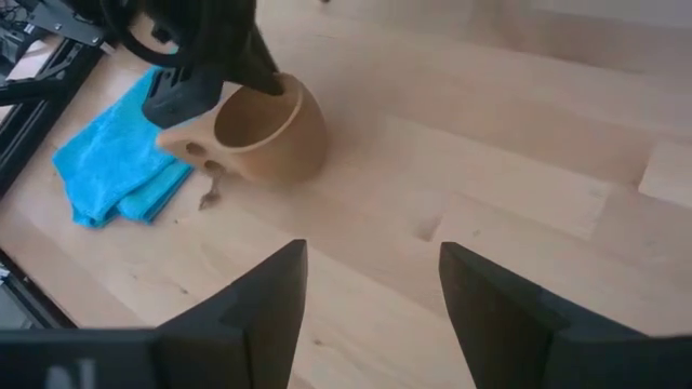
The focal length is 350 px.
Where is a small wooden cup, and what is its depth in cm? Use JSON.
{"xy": [263, 144], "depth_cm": 27.3}
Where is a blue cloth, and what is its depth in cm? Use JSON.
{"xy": [123, 177], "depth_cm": 40.8}
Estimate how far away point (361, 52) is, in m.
0.36
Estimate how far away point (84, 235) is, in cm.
41.3
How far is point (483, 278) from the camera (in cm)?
8.0
